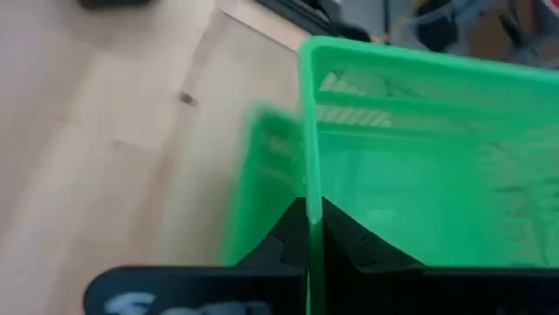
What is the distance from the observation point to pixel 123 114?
315 millimetres

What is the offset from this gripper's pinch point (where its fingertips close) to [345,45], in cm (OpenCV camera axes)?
(1.9, -7.0, 2.0)

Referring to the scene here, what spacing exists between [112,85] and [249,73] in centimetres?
18.2

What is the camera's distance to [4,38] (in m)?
0.281

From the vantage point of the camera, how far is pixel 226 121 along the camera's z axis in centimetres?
37.7

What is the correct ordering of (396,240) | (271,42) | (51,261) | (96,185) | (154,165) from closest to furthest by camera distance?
(396,240) < (51,261) < (96,185) < (154,165) < (271,42)

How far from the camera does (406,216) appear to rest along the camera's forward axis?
0.193 metres

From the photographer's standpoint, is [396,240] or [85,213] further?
[85,213]

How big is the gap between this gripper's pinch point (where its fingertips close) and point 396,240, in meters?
0.107

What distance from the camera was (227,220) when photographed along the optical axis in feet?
1.100

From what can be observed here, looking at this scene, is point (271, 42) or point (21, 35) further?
point (271, 42)

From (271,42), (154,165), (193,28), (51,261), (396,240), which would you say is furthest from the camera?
(271,42)

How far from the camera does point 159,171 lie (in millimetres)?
315

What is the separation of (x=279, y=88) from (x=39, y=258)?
1.141 ft

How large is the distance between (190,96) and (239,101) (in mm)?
68

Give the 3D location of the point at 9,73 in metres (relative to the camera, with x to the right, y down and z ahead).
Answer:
(-0.266, -0.084, 0.274)

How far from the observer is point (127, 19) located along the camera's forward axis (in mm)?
352

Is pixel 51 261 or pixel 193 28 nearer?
pixel 51 261

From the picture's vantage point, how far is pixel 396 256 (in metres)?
0.062

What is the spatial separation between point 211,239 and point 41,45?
275 millimetres

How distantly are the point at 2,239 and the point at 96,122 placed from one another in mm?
129

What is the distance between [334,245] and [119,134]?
1.004ft

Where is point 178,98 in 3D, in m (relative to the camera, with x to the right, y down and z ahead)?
(-0.128, -0.076, 0.354)

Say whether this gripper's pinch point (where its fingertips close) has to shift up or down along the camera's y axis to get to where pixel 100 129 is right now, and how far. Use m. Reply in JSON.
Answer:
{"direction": "up", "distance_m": 0.050}

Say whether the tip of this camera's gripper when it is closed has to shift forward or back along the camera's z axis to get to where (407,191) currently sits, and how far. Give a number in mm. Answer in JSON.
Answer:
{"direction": "forward", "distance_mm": 90}

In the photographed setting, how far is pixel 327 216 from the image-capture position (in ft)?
0.281

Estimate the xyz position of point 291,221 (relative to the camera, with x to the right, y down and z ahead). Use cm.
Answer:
(0.3, 1.8, 8.1)
